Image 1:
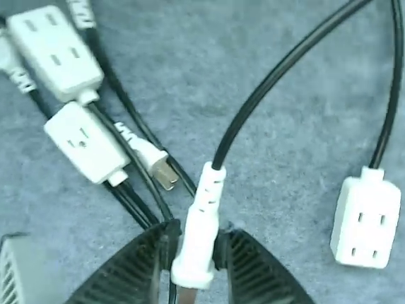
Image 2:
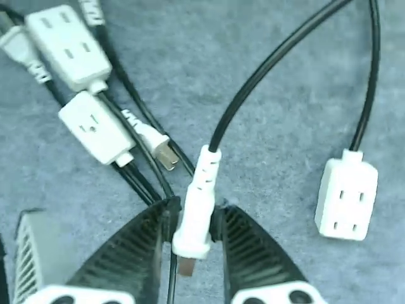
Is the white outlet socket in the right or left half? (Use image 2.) Right.
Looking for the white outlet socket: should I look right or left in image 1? Right.
